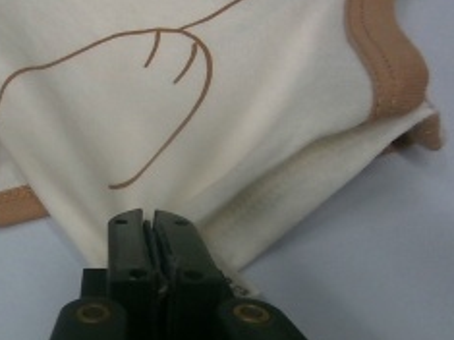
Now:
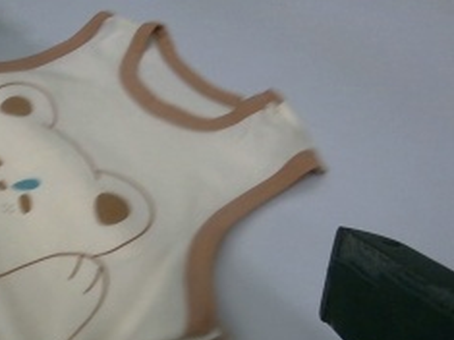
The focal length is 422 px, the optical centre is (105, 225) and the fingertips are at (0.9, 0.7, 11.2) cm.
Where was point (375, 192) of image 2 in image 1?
out of view
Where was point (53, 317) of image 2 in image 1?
[129, 122]
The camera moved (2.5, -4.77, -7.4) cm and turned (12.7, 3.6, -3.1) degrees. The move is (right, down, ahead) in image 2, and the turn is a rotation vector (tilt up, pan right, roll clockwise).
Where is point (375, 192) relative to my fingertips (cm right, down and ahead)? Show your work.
In image 1: out of view, so can't triangulate
Depth ≈ 22.9 cm
Right of the camera = (x - centre x) · depth / focal length = (375 - 105) · 22.9 / 422 = 14.7 cm
Down from the camera = (y - centre y) · depth / focal length = (192 - 225) · 22.9 / 422 = -1.8 cm
Offset = (right, down, depth) - fingertips = (14.7, -1.8, 22.9) - (0.9, 0.7, 11.2) = (13.8, -2.5, 11.7) cm
Between the fingers? no
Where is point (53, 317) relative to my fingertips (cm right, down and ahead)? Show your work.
In image 1: (129, 122)
Lens distortion: small
With the camera's turn undone = (129, 122) rotated by (-12.7, -3.6, 3.1) degrees = (105, 218)
Parallax in y = 218 - 317 = -99 px
Pixels from centre = 218 - 225 = -7 px
Depth = (focal length · move down - pixels from centre · move ahead) / parallax = (422 · (-4.77) - (-7) · (-7.4)) / (-99) = (-2012.94 - 51.8) / (-99) = -2064.74 / (-99) = 20.9 cm
Right of the camera = (x - centre x) · depth / focal length = (53 - 105) · 20.9 / 422 = -2.6 cm
Down from the camera = (y - centre y) · depth / focal length = (317 - 225) · 20.9 / 422 = 4.6 cm
Offset = (right, down, depth) - fingertips = (-2.6, 4.6, 20.9) - (0.9, 0.7, 11.2) = (-3.5, 3.9, 9.7) cm
Between the fingers? no
